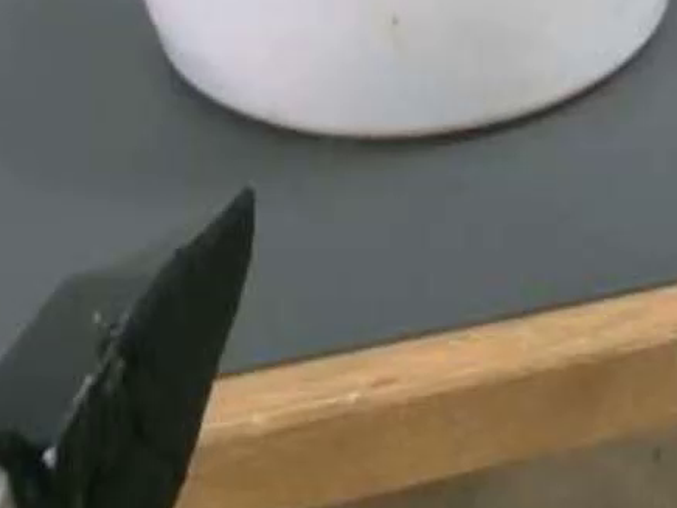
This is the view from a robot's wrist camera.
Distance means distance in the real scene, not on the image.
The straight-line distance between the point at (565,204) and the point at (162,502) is 12.5 centimetres.
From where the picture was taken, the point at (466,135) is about 21.7 centimetres away.
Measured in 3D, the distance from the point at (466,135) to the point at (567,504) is 89.4 centimetres.
